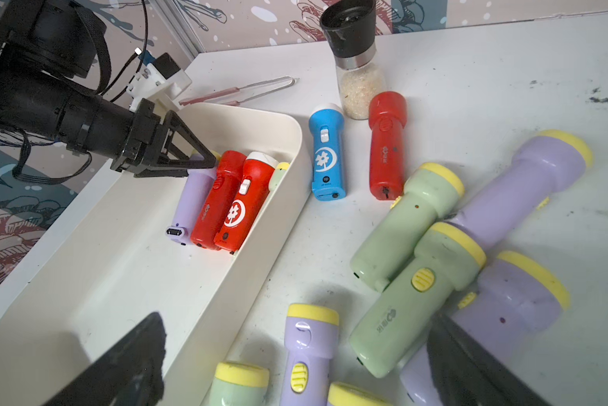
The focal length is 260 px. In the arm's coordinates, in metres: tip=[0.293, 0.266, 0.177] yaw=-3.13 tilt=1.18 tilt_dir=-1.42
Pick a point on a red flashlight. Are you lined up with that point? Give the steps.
Red flashlight: at (388, 110)
Where the gripper would land if lowered straight down: (365, 374)
Offset right in the image ≈ 0.071 m
Offset up in the image ≈ 0.228 m
Image right, in the arm's axes = (cos(yaw), sin(yaw)) = (cos(-3.13), sin(-3.13)) = (-1.000, -0.012)
Image up, in the arm's axes = (-sin(yaw), cos(yaw)) = (0.012, -1.000)
Move = offset right × image right + offset up × image up = 0.071 × (-1.000, -0.012) + 0.228 × (0.012, -1.000) = (-0.068, -0.229) m
New position = tip + move = (0.293, 0.266) + (-0.068, -0.229) = (0.225, 0.037) m
Length of the move = √((-0.068)² + (-0.229)²) = 0.239 m
Lined up (within 0.02 m)? 0.239 ≥ 0.02, so no
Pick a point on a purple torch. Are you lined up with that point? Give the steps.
Purple torch: at (312, 322)
Where the gripper would land if lowered straight down: (365, 374)
Offset right in the image ≈ -0.030 m
Offset up in the image ≈ 0.028 m
Image right, in the arm's axes = (cos(yaw), sin(yaw)) = (cos(-3.13), sin(-3.13)) = (-1.000, -0.012)
Image up, in the arm's axes = (-sin(yaw), cos(yaw)) = (0.012, -1.000)
Move = offset right × image right + offset up × image up = -0.030 × (-1.000, -0.012) + 0.028 × (0.012, -1.000) = (0.030, -0.028) m
New position = tip + move = (0.293, 0.266) + (0.030, -0.028) = (0.323, 0.238) m
Length of the move = √(0.030² + (-0.028)²) = 0.041 m
Lined up (within 0.02 m)? 0.041 ≥ 0.02, so no
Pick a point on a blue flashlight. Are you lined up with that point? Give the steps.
Blue flashlight: at (328, 119)
Where the gripper would land if lowered straight down: (365, 374)
Offset right in the image ≈ 0.000 m
Offset up in the image ≈ 0.243 m
Image right, in the arm's axes = (cos(yaw), sin(yaw)) = (cos(-3.13), sin(-3.13)) = (-1.000, -0.012)
Image up, in the arm's axes = (-sin(yaw), cos(yaw)) = (0.012, -1.000)
Move = offset right × image right + offset up × image up = 0.000 × (-1.000, -0.012) + 0.243 × (0.012, -1.000) = (0.003, -0.243) m
New position = tip + move = (0.293, 0.266) + (0.003, -0.243) = (0.296, 0.023) m
Length of the move = √(0.003² + (-0.243)²) = 0.243 m
Lined up (within 0.02 m)? 0.243 ≥ 0.02, so no
